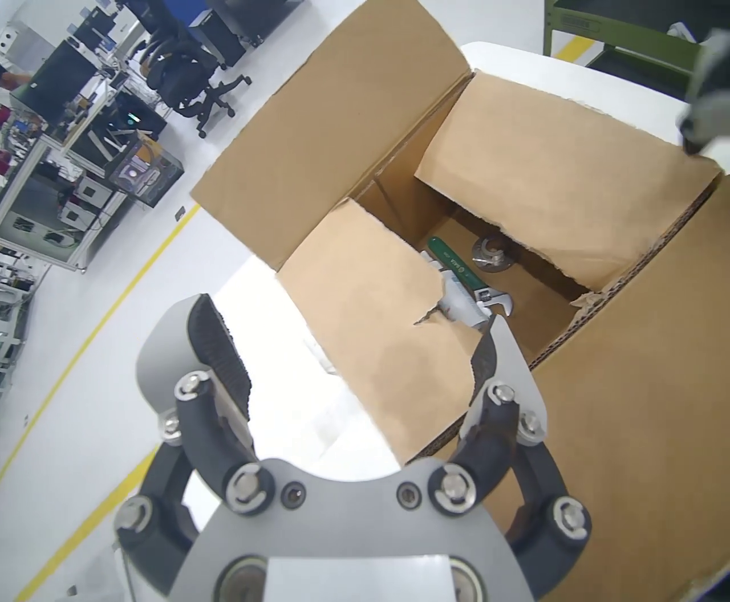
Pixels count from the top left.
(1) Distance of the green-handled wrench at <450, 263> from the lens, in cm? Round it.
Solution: roughly 38 centimetres
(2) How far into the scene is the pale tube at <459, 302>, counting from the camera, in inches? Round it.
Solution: roughly 13 inches
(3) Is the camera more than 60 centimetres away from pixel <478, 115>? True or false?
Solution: false
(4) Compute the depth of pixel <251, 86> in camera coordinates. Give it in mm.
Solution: roughly 2394 millimetres
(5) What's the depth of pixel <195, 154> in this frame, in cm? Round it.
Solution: roughly 244 centimetres
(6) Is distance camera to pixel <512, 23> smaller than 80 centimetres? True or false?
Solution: false
